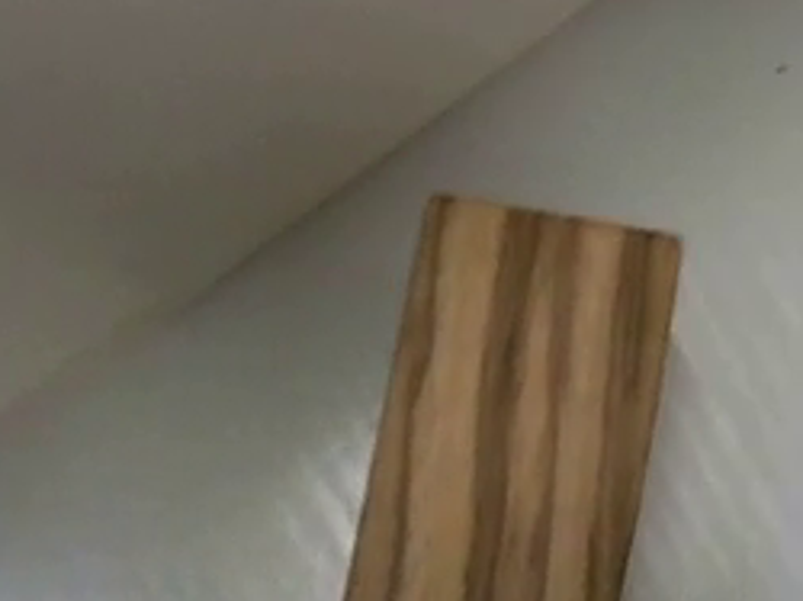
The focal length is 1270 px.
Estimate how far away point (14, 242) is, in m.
0.129
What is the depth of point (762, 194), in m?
0.174
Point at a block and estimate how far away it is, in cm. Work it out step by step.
Position in the image: (505, 483)
Edge pixels: (375, 453), (637, 501)
Span in the image = √((637 - 375)² + (501 - 453)²) = 266 px
Physical span ≈ 2.9 cm
Depth = focal length × physical span / span in the image = 1270 × 2.9 / 266 = 13.8 cm
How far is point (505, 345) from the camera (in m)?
0.139
